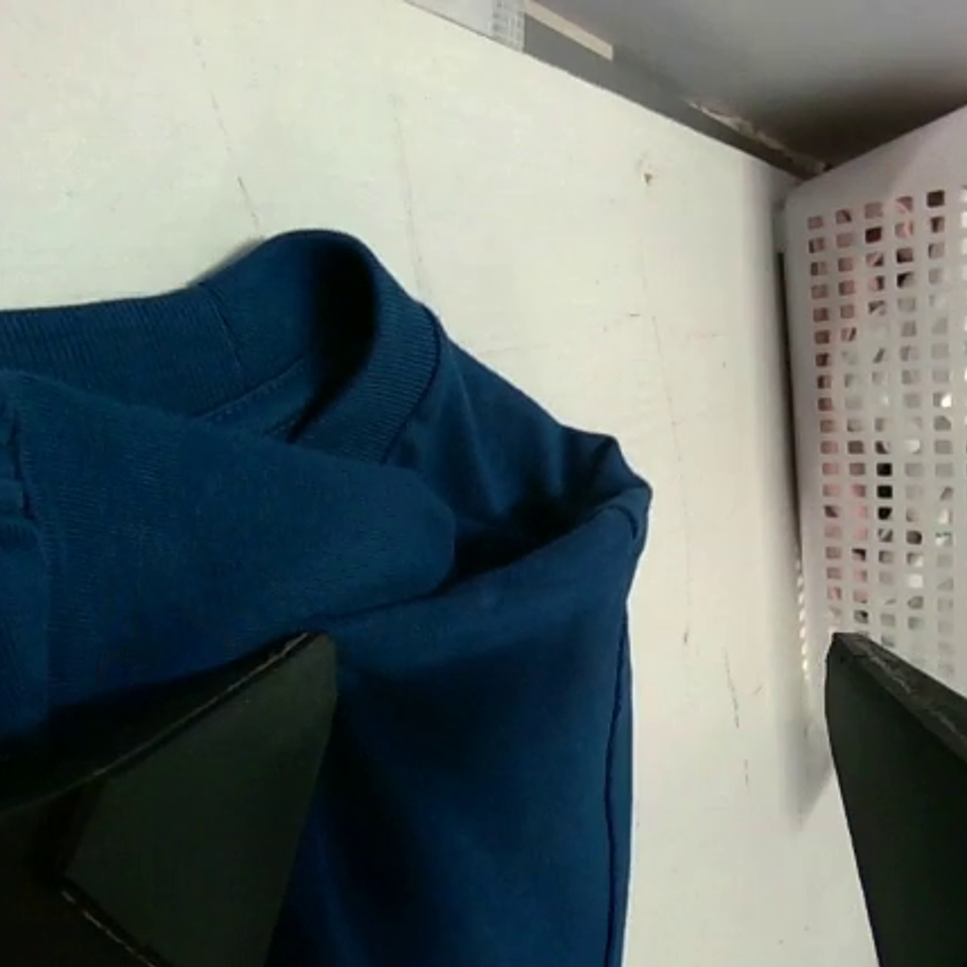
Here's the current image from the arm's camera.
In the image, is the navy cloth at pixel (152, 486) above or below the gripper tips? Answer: above
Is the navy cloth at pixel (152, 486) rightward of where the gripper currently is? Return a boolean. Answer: false
